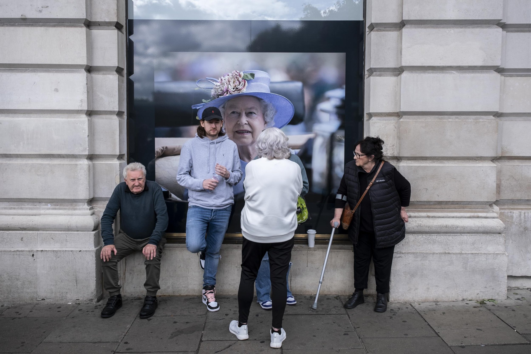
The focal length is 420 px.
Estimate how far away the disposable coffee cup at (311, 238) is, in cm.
469.5
